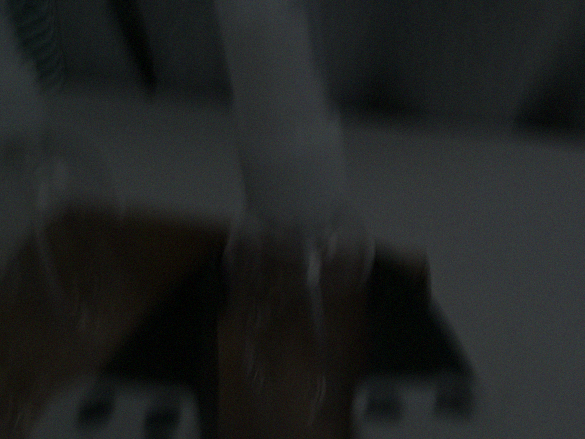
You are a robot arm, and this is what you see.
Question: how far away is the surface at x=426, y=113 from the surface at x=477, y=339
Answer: 165 mm

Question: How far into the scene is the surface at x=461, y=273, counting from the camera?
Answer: 197 mm

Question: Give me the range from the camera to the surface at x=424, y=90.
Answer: 272 mm

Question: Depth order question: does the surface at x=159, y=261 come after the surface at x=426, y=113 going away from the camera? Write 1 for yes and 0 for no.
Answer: 0

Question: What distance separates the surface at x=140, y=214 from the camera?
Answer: 161 mm

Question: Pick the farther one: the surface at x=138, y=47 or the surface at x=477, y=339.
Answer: The surface at x=138, y=47

